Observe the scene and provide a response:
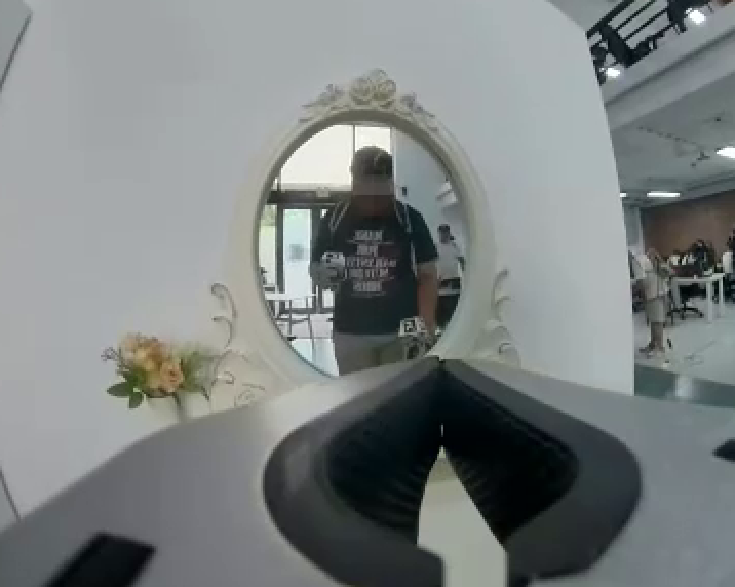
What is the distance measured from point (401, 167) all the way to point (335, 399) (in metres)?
0.632

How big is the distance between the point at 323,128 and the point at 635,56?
3.786 metres

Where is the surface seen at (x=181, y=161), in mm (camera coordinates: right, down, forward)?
(-376, -237, 547)

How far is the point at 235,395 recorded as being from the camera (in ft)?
1.989

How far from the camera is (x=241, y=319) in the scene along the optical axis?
0.596m

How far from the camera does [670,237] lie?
158.83 inches

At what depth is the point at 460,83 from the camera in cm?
61.6

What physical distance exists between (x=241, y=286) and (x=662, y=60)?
3.550 meters

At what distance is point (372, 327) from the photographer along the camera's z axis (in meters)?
0.673

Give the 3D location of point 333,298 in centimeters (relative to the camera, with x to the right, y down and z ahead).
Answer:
(-7.0, 1.1, 65.6)

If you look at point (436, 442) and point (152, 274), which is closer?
point (436, 442)

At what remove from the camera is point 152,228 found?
556mm

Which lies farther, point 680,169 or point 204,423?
point 680,169

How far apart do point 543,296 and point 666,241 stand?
20.079ft

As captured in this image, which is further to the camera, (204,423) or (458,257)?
(458,257)

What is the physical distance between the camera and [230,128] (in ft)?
1.810

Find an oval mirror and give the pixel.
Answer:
(368,232)

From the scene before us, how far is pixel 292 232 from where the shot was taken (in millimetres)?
623
